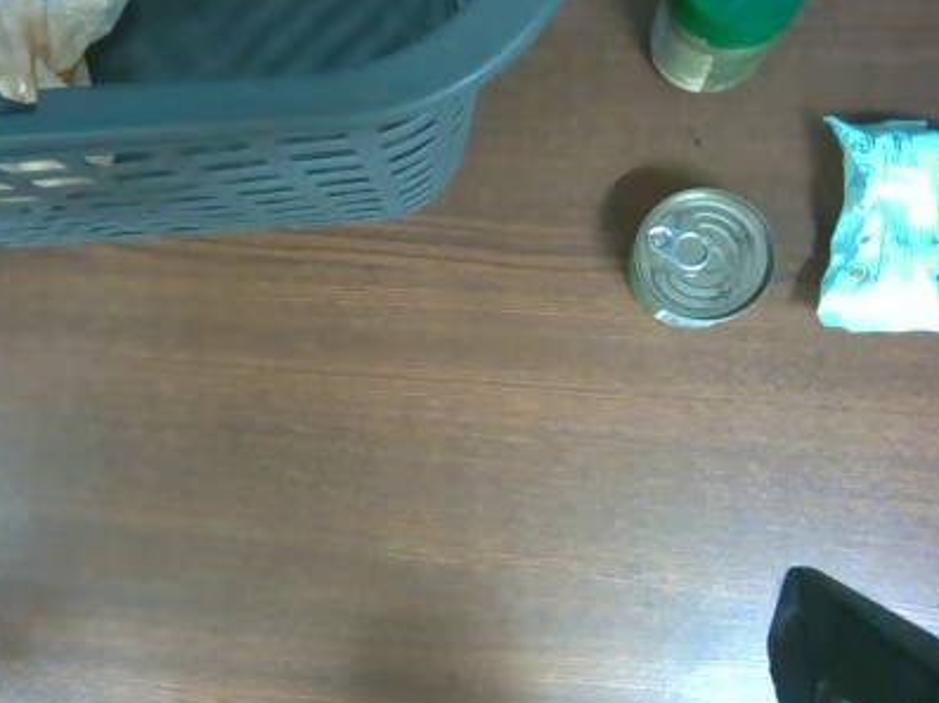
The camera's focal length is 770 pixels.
- Suppose this picture is shown in a mirrored, selfie-style preview. Does the pale green packet near x=895, y=289 appear on the left or right side of the tin can near x=701, y=259?
- left
- When swapping the pale green packet near x=895, y=289 and the tin can near x=701, y=259, which object travels toward the left of the frame: the pale green packet near x=895, y=289 or the tin can near x=701, y=259?
- the pale green packet
